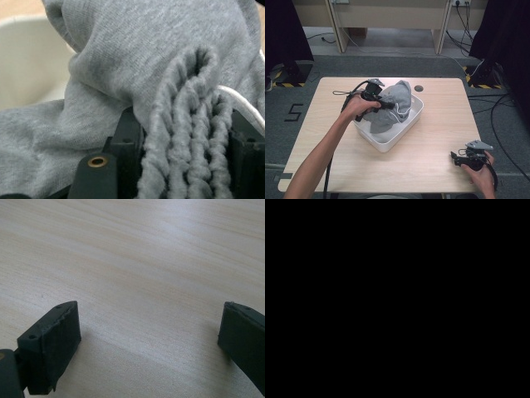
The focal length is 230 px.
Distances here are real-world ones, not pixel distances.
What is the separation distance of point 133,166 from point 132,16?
0.05 m

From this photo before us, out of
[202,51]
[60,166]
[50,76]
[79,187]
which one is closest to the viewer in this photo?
[79,187]

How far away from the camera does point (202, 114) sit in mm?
82

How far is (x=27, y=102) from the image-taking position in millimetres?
266

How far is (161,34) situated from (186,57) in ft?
0.04

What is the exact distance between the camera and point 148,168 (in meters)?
0.07

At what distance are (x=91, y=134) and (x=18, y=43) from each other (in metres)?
0.15

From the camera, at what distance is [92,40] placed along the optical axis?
9.3cm

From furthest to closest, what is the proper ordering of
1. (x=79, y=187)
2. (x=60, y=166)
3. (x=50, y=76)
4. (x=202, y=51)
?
(x=50, y=76) > (x=60, y=166) > (x=202, y=51) > (x=79, y=187)

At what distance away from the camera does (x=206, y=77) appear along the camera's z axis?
0.08 meters

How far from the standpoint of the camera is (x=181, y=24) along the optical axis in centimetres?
8.8

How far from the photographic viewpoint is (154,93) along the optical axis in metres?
0.09

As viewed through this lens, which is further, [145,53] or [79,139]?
[79,139]

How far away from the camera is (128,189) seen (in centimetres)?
7.5

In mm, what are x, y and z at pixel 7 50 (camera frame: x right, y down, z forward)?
(-105, -42, 213)

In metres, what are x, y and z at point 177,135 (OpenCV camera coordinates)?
(0.015, 0.012, 0.077)

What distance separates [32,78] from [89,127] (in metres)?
0.17

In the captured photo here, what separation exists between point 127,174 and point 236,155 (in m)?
0.04

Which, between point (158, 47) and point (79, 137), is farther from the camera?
point (79, 137)

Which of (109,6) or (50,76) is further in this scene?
(50,76)

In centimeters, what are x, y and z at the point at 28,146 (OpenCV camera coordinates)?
(-4.9, 2.3, 11.8)

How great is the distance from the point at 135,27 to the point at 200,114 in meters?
0.04

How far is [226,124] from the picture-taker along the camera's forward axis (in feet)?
0.26
